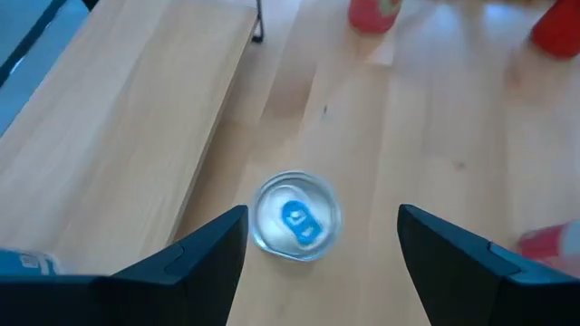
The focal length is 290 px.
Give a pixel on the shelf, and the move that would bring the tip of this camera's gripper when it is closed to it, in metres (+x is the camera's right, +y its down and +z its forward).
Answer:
(127,118), offset (-0.176, -0.067, 0.183)

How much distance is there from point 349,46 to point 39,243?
39.3 cm

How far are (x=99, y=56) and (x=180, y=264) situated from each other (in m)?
0.354

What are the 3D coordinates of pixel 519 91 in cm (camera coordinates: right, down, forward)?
(28.3, -9.4, 36.1)

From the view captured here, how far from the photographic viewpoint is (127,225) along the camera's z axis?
251mm

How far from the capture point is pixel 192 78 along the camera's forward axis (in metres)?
0.312

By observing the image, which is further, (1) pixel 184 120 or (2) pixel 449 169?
(2) pixel 449 169

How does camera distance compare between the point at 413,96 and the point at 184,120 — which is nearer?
the point at 184,120

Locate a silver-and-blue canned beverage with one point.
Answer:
(296, 217)

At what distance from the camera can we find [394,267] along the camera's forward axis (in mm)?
280

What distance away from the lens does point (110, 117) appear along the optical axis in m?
0.293

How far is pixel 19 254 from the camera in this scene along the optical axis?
0.691 ft

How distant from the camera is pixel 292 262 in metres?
0.281

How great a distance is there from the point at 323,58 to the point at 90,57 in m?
0.273

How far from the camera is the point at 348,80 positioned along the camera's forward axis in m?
0.367

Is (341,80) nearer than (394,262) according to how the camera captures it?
No

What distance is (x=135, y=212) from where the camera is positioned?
10.04 inches

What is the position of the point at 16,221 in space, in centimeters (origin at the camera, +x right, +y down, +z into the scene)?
(-23.8, 4.8, 25.1)

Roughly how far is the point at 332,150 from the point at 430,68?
0.177 meters
